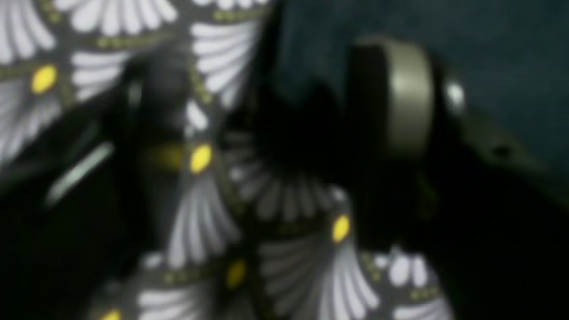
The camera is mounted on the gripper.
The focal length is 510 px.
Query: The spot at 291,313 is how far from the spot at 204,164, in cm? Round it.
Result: Around 4 cm.
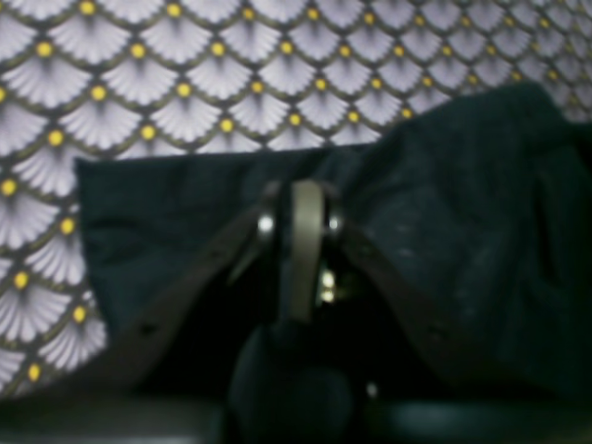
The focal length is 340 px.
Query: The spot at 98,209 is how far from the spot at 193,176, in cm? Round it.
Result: Around 4 cm.
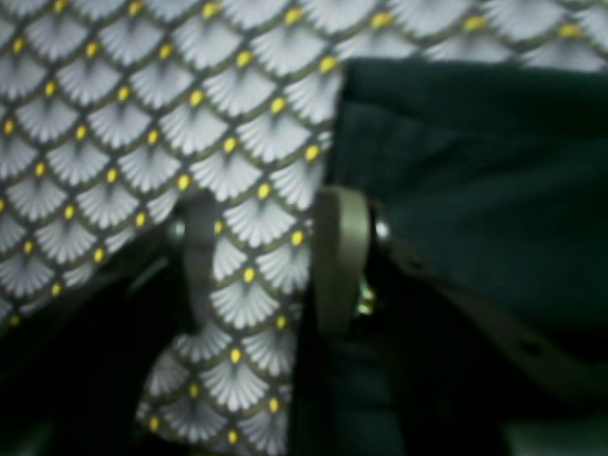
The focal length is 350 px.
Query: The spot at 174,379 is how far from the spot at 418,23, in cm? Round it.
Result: Around 20 cm.
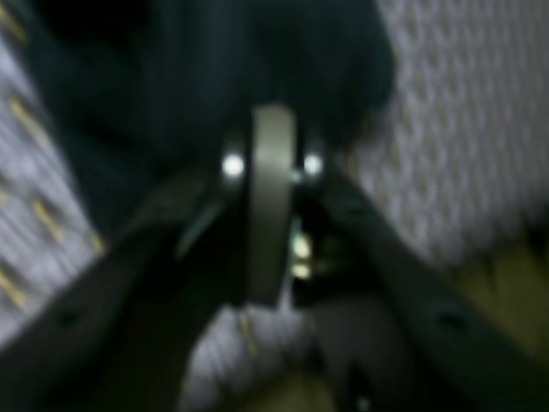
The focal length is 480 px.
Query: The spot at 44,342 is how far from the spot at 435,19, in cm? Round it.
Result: Around 34 cm.
